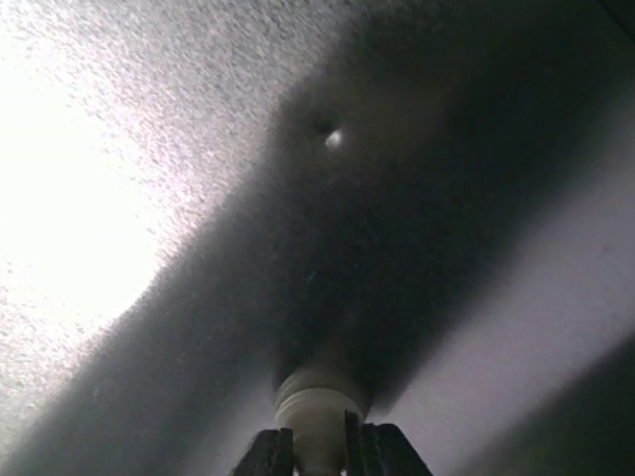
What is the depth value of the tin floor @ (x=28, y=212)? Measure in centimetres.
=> Approximately 9.4 centimetres
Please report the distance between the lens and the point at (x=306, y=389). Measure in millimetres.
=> Approximately 104 millimetres
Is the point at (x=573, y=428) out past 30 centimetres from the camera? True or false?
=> False
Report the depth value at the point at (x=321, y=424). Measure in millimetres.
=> Approximately 96 millimetres
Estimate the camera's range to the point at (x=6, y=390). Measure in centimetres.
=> Approximately 10.7 centimetres
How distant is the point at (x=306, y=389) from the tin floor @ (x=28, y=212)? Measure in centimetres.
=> Approximately 5.3 centimetres
